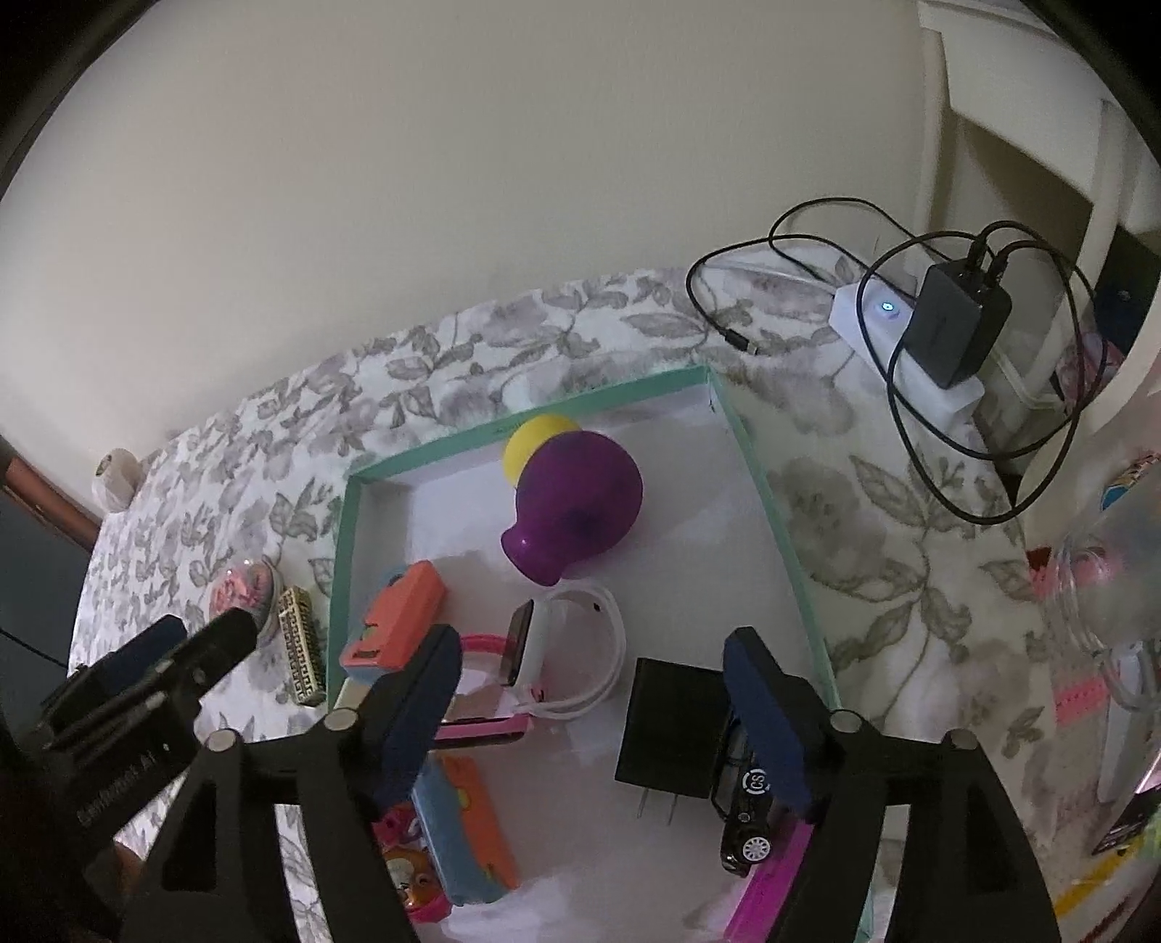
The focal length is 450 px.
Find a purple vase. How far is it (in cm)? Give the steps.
Location: (575, 500)
Opposite edges: (511, 563), (625, 450)
Size in pixels = sqrt((625 - 511)^2 + (563 - 450)^2) = 161 px
Actual size ≈ 7.1 cm
Distance = focal length * actual size / size in pixels = 450 * 7.1 / 161 = 19.8 cm
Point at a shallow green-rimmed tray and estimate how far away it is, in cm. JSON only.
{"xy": [770, 509], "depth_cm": 18.5}
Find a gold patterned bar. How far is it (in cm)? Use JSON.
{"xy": [300, 657], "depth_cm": 22.0}
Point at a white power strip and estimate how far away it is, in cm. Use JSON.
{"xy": [872, 320], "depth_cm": 21.9}
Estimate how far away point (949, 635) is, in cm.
15.7
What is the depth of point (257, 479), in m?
0.337
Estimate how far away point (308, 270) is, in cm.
33.8
